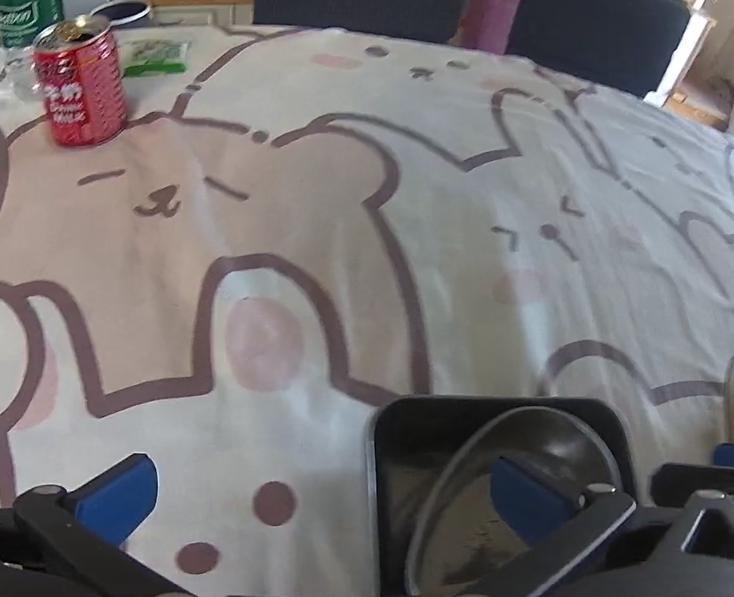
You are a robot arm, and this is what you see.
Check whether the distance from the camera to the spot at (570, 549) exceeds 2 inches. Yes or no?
Yes.
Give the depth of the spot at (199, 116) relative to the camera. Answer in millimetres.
376 millimetres, roughly.
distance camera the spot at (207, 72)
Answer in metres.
It's about 0.420 metres away.
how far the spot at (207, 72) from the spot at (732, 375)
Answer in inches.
Looks like 19.2 inches.
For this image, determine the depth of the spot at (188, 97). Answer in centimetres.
The depth is 39.0 centimetres.
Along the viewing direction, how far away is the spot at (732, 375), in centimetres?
27.0 centimetres from the camera.
